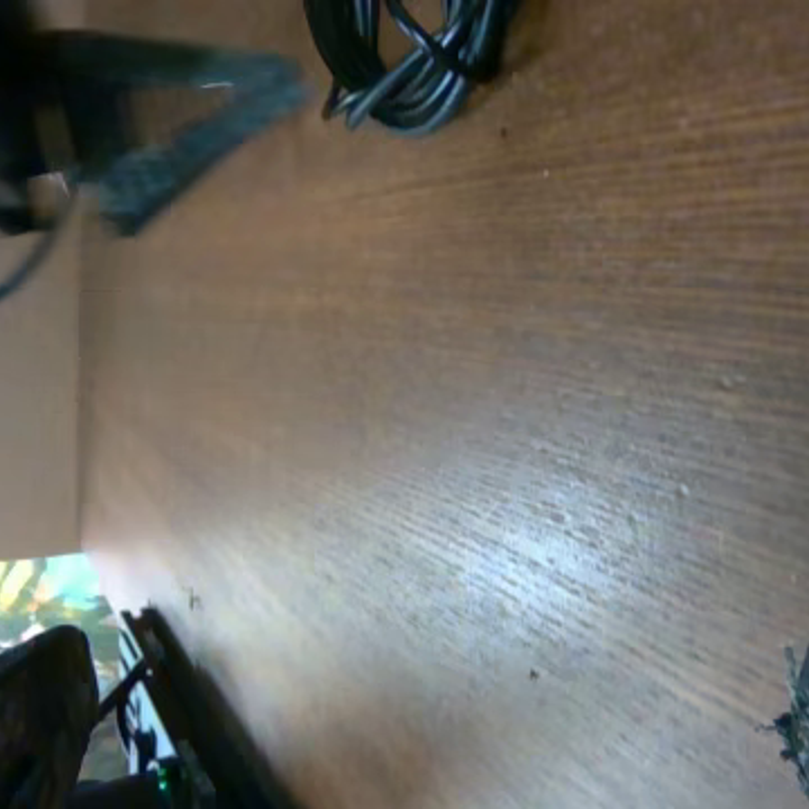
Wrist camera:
Operator: What left/right and up/down correction puts the coil seen at (x=416, y=57) dead ahead of the jaws (metres)? Count right and up as positive.
Robot: -0.011, 0.075
Operator: The coil seen at (x=416, y=57): still ahead of the fingertips after they advance 0.3 m in the direction they face? Return a boolean.
Robot: false
